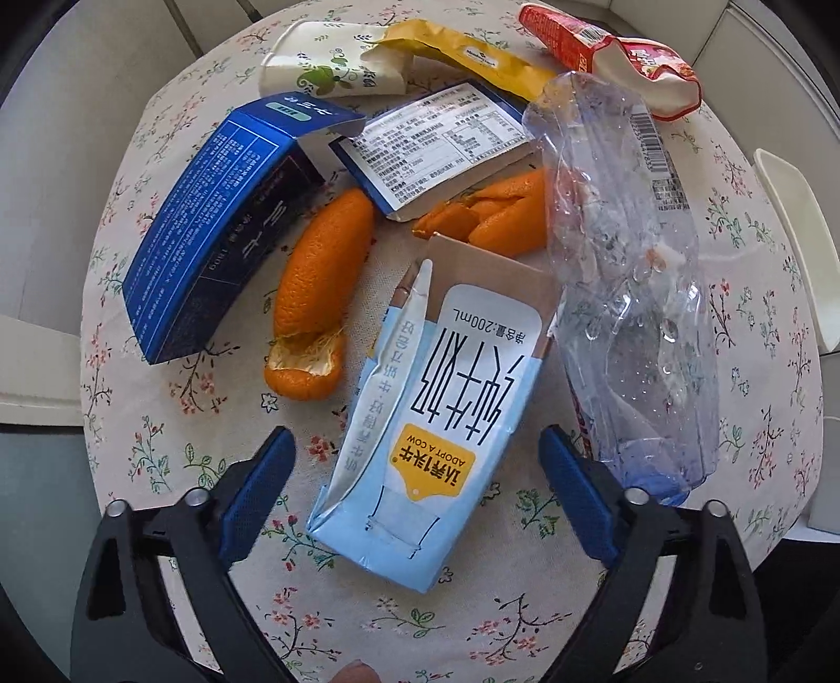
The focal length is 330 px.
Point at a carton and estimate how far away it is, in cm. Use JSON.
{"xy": [436, 421], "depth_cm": 10.6}
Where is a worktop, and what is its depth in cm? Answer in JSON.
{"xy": [368, 620], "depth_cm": 11.7}
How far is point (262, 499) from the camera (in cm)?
7.8
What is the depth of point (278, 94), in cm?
11.7
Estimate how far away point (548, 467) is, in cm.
10.1
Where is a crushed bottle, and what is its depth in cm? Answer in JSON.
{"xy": [630, 295], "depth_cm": 9.1}
